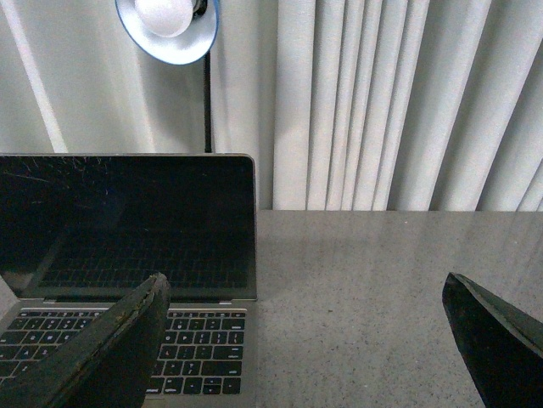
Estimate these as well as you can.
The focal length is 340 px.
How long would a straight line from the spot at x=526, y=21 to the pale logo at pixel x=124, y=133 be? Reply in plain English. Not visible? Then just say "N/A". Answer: N/A
